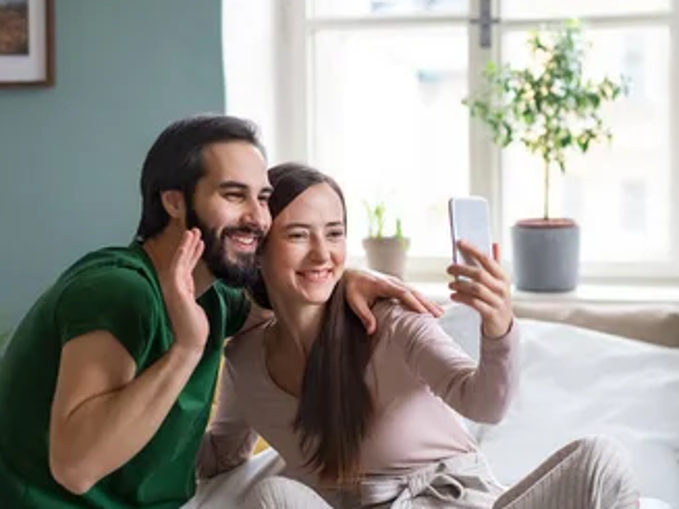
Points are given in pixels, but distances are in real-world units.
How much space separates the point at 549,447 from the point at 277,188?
1.15m

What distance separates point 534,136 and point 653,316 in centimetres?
61

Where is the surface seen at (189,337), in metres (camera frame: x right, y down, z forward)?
(-0.21, 0.11, 2.30)

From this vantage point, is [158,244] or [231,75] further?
[231,75]

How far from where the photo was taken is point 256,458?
2840 mm

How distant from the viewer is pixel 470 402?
244 centimetres

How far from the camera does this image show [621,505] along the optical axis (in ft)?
8.01

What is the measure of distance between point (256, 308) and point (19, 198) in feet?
5.81

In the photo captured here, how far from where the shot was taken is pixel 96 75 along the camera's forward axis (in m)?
4.29

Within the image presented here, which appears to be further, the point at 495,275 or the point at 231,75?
the point at 231,75

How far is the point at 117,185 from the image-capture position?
4294 mm

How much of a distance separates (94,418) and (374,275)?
59 centimetres

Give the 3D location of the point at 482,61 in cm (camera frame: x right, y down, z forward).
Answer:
(37, -50, 434)

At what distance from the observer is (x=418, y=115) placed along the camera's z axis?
14.6 feet

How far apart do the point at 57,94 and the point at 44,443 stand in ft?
6.74

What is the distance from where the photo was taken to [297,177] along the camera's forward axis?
266 cm

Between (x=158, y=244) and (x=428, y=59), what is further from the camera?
(x=428, y=59)

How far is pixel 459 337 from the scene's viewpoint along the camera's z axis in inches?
144

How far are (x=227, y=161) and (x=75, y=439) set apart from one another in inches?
19.8

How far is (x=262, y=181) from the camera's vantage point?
2.55 metres

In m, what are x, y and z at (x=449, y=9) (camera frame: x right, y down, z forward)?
(0.29, -0.64, 4.39)
